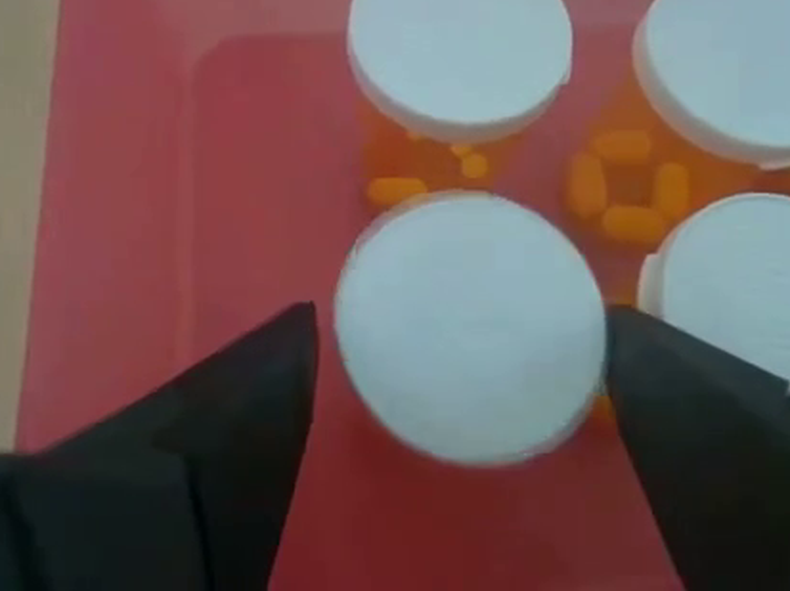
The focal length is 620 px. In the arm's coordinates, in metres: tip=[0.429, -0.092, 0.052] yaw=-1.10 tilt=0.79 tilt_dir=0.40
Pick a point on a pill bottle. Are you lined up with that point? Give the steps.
Pill bottle: pixel (460, 29)
Spot straight below the gripper: (457, 348)
Offset right in the image ≈ 0.000 m
Offset up in the image ≈ 0.061 m
Image right, in the arm's axes = (cos(yaw), sin(yaw)) = (cos(-1.10), sin(-1.10)) = (0.454, -0.891)
Image up, in the arm's axes = (-sin(yaw), cos(yaw)) = (0.891, 0.454)
Move = offset right × image right + offset up × image up = 0.000 × (0.454, -0.891) + 0.061 × (0.891, 0.454) = (0.054, 0.028) m
Goal = tip + move = (0.429, -0.092) + (0.054, 0.028) = (0.483, -0.064) m
Distance to move = √(0.054² + 0.028²) = 0.061 m
Lined up (within 0.02 m)? 0.061 ≥ 0.02, so no
